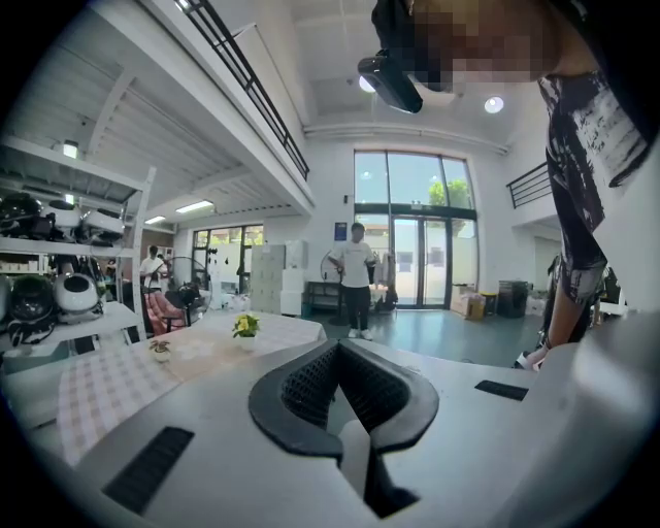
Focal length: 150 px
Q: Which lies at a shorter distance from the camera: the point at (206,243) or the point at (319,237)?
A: the point at (319,237)
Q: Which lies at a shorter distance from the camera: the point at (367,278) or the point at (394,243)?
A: the point at (367,278)
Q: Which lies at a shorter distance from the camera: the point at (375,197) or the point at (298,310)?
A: the point at (298,310)
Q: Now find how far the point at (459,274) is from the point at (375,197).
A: 3.16 metres
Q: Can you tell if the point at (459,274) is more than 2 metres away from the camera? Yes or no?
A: yes
